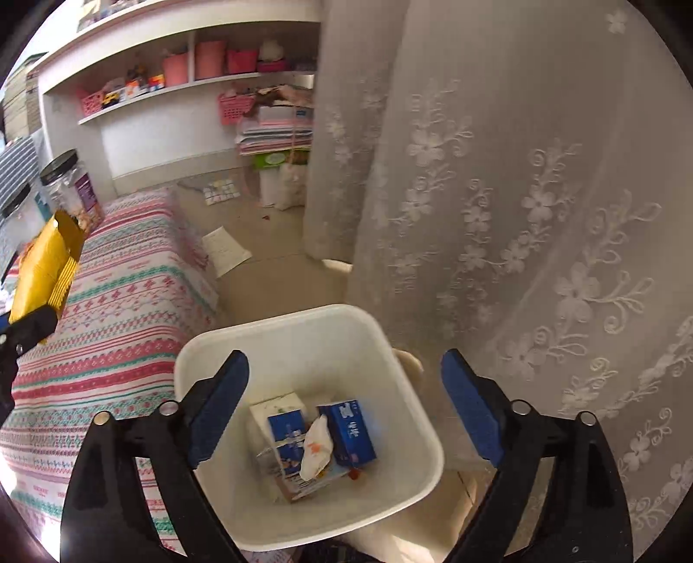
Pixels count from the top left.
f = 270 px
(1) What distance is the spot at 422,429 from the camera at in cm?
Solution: Roughly 22 centimetres from the viewpoint.
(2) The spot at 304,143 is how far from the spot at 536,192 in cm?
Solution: It's about 66 centimetres.
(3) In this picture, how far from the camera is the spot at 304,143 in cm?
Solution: Looks like 70 centimetres.
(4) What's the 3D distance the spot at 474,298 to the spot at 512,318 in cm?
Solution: ~14 centimetres
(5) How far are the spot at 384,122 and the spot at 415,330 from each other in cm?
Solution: About 33 centimetres apart.
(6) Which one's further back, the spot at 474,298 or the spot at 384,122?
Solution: The spot at 474,298 is farther.
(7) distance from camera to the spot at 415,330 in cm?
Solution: About 45 centimetres.
